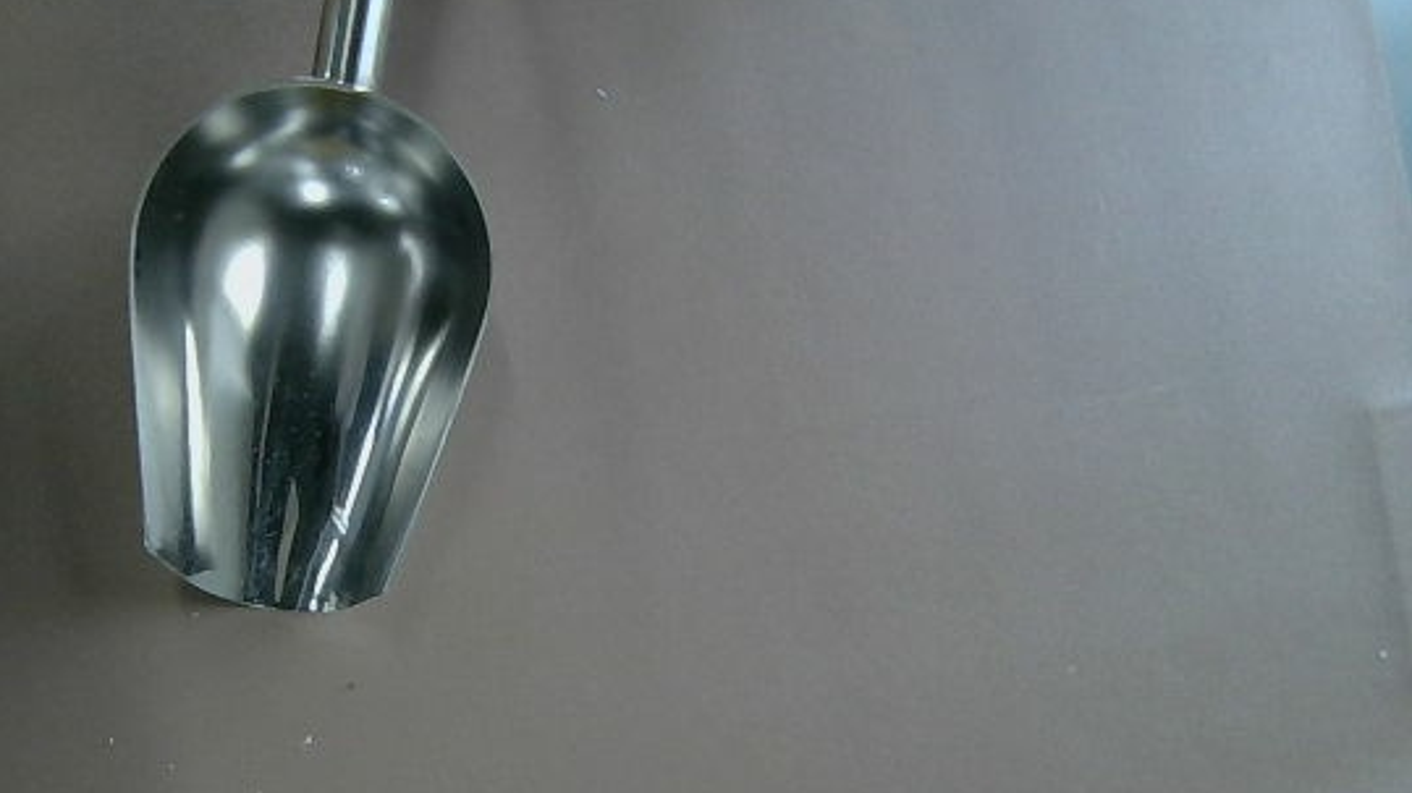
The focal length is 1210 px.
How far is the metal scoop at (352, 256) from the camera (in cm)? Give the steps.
Real size ≈ 9.5 cm
Edge pixels: (132, 256), (488, 256)
Size in pixels = 488 - 132 = 356 px
Depth = focal length · real size / size in pixels = 1210 · 9.5 / 356 = 32.3 cm
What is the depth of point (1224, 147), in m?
0.414
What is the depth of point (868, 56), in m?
0.397
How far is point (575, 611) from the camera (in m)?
0.377
